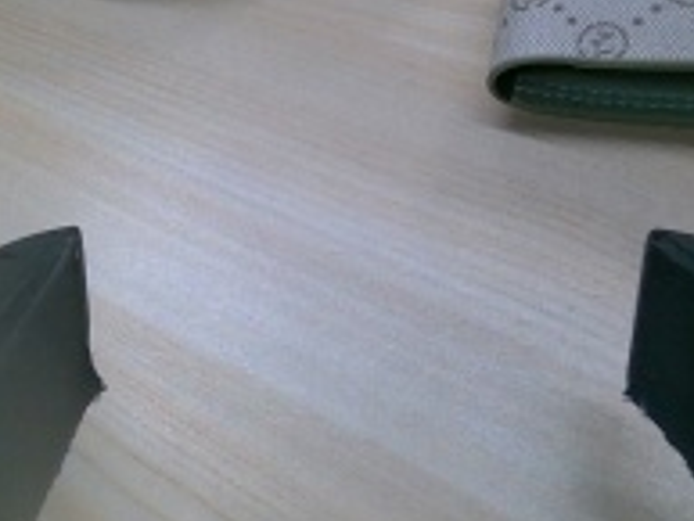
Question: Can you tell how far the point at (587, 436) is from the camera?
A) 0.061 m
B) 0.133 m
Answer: B

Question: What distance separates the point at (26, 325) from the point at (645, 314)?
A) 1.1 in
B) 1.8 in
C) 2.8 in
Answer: C

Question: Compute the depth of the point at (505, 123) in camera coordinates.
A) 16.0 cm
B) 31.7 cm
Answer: A

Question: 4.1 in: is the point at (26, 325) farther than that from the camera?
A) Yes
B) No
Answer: B

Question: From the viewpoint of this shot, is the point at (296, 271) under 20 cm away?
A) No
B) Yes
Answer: B

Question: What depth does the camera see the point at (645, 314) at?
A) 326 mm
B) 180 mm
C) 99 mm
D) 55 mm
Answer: C

